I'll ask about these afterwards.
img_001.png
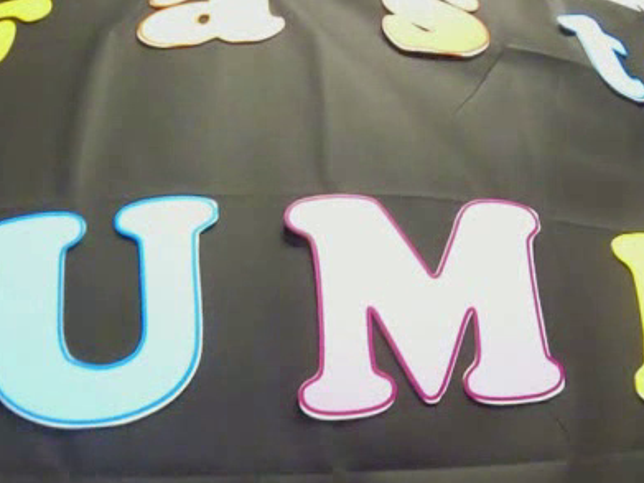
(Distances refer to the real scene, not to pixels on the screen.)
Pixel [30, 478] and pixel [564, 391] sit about 674 millimeters from each other.
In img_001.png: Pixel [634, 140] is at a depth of 847 millimeters.
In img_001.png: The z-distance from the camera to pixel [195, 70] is 780 millimeters.
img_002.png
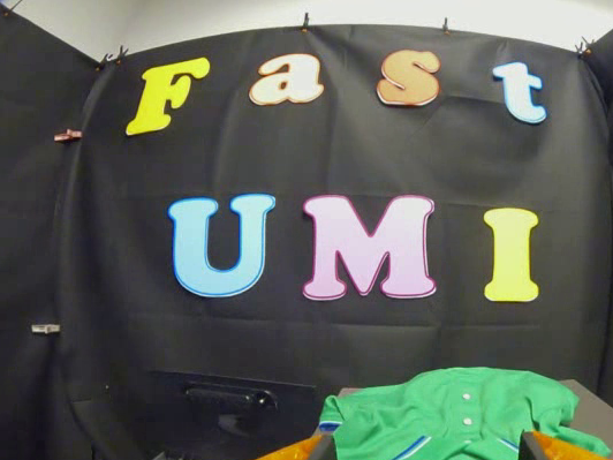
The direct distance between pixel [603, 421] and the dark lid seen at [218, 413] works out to 588 millimeters.
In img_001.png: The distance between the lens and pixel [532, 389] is 627 millimeters.
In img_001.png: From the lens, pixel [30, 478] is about 485 millimeters away.
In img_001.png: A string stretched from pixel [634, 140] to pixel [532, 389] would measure 573 millimeters.
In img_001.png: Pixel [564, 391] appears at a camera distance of 632 millimeters.
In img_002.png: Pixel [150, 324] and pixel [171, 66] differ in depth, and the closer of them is pixel [150, 324].
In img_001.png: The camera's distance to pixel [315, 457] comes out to 550 millimeters.
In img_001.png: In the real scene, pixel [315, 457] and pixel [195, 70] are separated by 652 millimeters, point to point.
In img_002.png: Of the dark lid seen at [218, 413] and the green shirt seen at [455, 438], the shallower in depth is the green shirt.
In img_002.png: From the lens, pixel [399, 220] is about 986 millimeters away.
